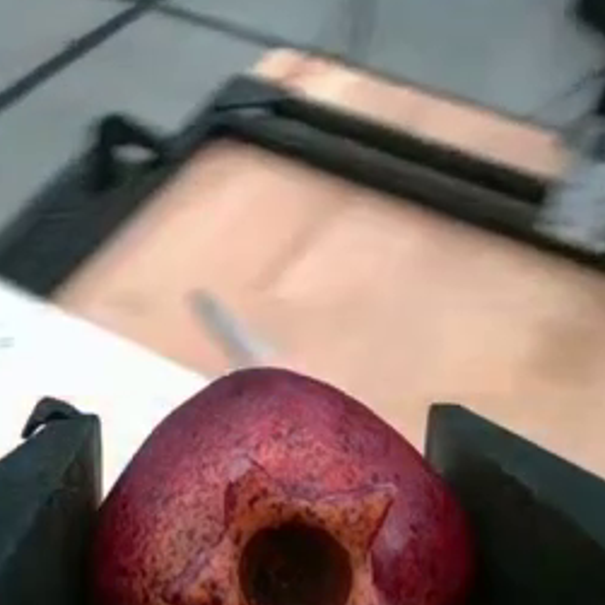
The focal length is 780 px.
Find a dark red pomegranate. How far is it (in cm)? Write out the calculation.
Location: (283, 548)
Edge pixels: (92, 545), (468, 545)
Size in the image = 468 - 92 = 376 px
True size ≈ 4.2 cm
Depth = focal length × true size / size in the image = 780 × 4.2 / 376 = 8.7 cm
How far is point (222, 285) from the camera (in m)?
0.553
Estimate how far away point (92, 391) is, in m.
0.309
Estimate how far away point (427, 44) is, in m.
2.679
